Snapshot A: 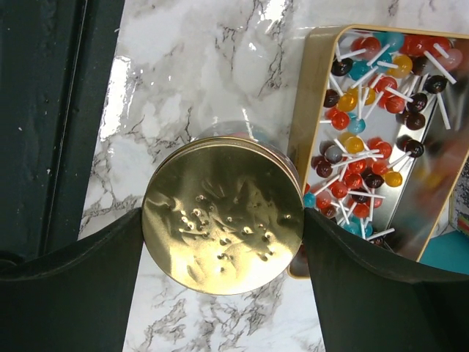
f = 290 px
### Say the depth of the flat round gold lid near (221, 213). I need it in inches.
Looks like 5.4 inches.

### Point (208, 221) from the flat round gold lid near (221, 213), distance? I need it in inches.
It comes to 0.3 inches.

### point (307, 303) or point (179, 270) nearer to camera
Point (179, 270) is the nearer one.

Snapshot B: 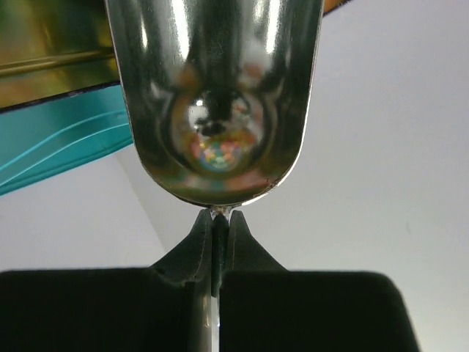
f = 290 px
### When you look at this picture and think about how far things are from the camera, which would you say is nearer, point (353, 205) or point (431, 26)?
Point (431, 26) is closer to the camera.

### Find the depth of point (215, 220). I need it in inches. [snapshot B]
The depth is 4.8 inches.

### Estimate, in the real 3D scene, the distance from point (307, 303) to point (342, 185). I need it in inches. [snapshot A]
6.3 inches or so.

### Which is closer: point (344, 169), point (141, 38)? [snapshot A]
Point (141, 38), it seems.

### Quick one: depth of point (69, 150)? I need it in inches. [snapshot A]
Roughly 9.0 inches.

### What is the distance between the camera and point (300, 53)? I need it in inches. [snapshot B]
Roughly 3.4 inches from the viewpoint.

